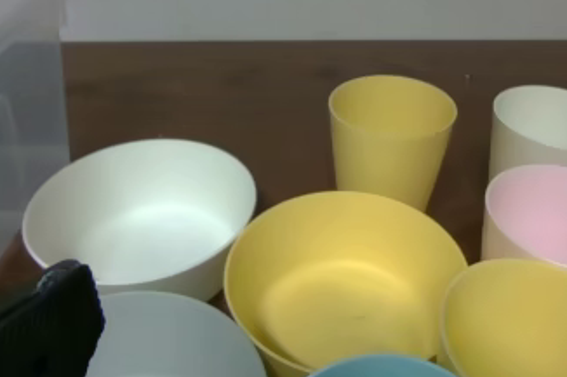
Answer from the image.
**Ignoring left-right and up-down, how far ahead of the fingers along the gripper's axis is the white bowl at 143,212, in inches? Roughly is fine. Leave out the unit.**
9

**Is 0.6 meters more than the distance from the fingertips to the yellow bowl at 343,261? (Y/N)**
Y.

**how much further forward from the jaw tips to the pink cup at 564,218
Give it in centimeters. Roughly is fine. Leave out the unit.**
18

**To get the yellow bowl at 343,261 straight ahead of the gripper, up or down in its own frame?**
down

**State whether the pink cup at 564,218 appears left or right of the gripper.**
right

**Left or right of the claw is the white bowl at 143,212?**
left

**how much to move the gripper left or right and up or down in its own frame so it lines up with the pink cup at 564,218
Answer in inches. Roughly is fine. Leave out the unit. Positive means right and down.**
[4, 4]

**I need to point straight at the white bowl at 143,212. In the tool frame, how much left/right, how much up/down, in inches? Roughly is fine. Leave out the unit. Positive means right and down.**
[-5, 5]

